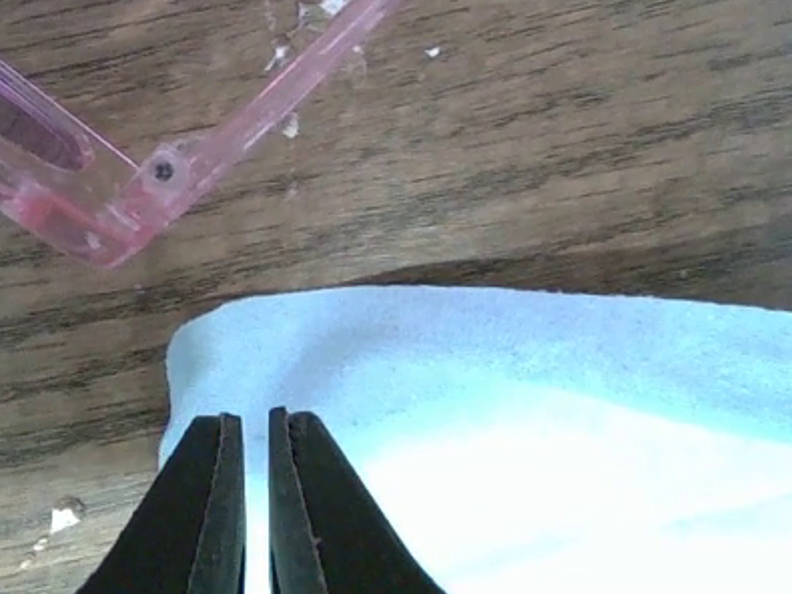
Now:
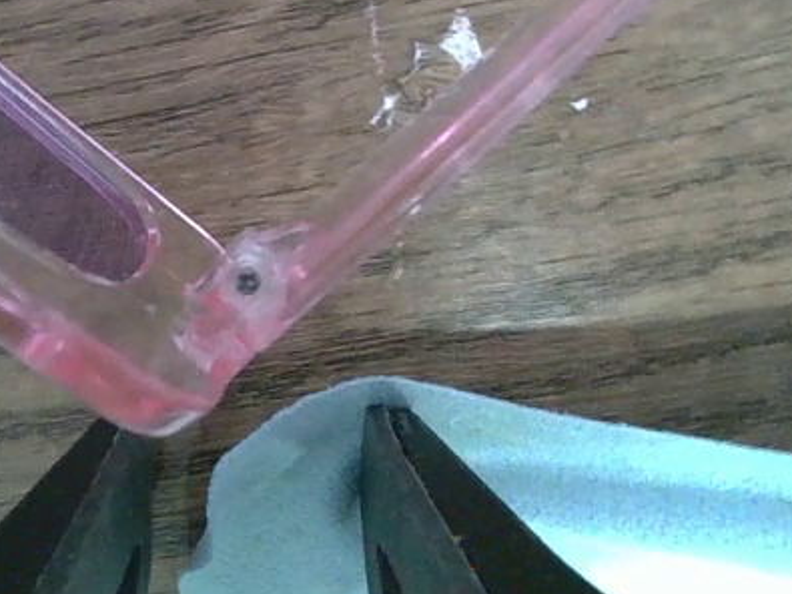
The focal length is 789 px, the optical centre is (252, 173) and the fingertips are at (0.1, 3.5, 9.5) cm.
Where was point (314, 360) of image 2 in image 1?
[225, 270]
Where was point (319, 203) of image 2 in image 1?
[220, 126]
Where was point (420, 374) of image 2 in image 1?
[312, 278]
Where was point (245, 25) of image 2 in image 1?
out of view
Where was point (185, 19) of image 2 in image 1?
out of view
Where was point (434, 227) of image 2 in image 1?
[320, 155]
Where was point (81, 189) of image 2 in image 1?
[29, 121]
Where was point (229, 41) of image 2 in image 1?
[147, 3]
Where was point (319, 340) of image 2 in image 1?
[229, 252]
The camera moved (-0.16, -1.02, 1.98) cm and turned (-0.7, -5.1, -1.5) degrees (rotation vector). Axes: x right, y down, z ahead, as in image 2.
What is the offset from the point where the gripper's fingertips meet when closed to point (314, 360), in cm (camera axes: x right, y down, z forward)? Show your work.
In image 1: (225, 270)
Lens distortion: small
Corrected for the turn = (225, 270) rotated by (0.7, 5.1, 1.5) degrees = (293, 260)
Shift in y = 260 - 360 = -100 px
Pixels from centre = 260 - 173 = 87 px
Depth = (focal length * move down - pixels from centre * move ahead) / shift = (789 * (-1.02) - 87 * 1.98) / (-100) = (-804.78 - 172.26) / (-100) = -977.04 / (-100) = 9.8 cm
Right of the camera = (x - centre x) * depth / focal length = (314 - 252) * 9.8 / 789 = 0.8 cm
Down from the camera = (y - centre y) * depth / focal length = (360 - 173) * 9.8 / 789 = 2.3 cm
Offset = (right, down, depth) - fingertips = (0.8, 2.3, 9.8) - (0.1, 3.5, 9.5) = (0.7, -1.2, 0.3) cm
Between the fingers? maybe
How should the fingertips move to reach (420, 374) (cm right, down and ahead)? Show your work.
In image 1: (312, 278)
Lens distortion: small
Corrected for the turn = (312, 278) rotated by (0.7, 5.1, 1.5) degrees = (380, 272)
Shift in y = 272 - 374 = -102 px
Pixels from centre = 272 - 173 = 99 px
Depth = (focal length * move down - pixels from centre * move ahead) / shift = (789 * (-1.02) - 99 * 1.98) / (-102) = (-804.78 - 196.02) / (-102) = -1000.8 / (-102) = 9.8 cm
Right of the camera = (x - centre x) * depth / focal length = (420 - 252) * 9.8 / 789 = 2.1 cm
Down from the camera = (y - centre y) * depth / focal length = (374 - 173) * 9.8 / 789 = 2.5 cm
Offset = (right, down, depth) - fingertips = (2.1, 2.5, 9.8) - (0.1, 3.5, 9.5) = (2.0, -1.0, 0.3) cm
Between the fingers? maybe
